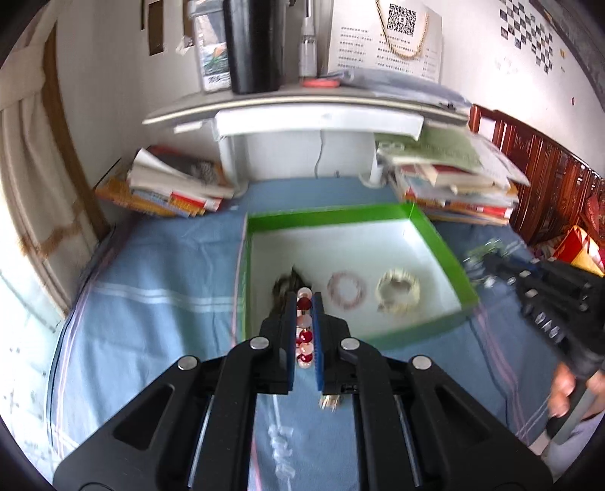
distance from camera to point 443,90:
25.7 centimetres
more distant of point 395,79 / point 365,253:
point 365,253
depth reading for point 390,166:
54.4 centimetres
camera depth of point 435,278:
31.6 centimetres
point 445,87 depth (from camera):
26.5 centimetres
depth to point 207,261:
36.9 centimetres
